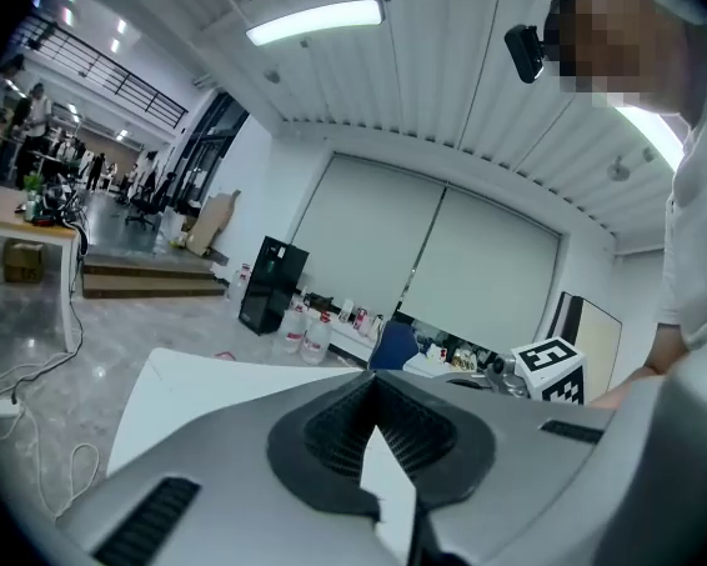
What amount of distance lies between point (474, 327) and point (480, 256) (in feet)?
3.08

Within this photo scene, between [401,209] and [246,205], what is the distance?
2.55 meters

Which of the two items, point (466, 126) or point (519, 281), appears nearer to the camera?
point (466, 126)

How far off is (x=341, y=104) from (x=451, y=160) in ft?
5.29

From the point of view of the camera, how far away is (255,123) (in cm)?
300.8

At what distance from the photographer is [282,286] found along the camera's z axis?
2.11 meters

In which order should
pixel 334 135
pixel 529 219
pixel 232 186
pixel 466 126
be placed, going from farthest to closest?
pixel 232 186
pixel 334 135
pixel 529 219
pixel 466 126

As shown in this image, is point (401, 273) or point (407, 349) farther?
point (401, 273)

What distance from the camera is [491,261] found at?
206.3 centimetres

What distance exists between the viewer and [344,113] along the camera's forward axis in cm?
206.2

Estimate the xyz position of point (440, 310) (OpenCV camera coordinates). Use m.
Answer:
(1.112, 0.361, 2.259)

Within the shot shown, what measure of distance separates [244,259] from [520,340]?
423.1 centimetres

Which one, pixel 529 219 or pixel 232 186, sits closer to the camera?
pixel 529 219

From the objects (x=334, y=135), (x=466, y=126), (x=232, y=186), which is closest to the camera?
(x=466, y=126)

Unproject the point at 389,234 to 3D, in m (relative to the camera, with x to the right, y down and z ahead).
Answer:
(0.470, -0.655, 2.437)

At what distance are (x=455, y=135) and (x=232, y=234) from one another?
3601 mm

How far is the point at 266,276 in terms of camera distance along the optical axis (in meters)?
2.02

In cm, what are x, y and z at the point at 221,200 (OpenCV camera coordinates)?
(-247.7, -150.4, 301.0)

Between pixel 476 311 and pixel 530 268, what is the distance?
98.3 cm

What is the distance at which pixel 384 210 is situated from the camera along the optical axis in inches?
96.86

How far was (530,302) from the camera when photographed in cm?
187.7

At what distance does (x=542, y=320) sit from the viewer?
68.88 inches

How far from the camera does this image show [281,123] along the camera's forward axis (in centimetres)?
265.4
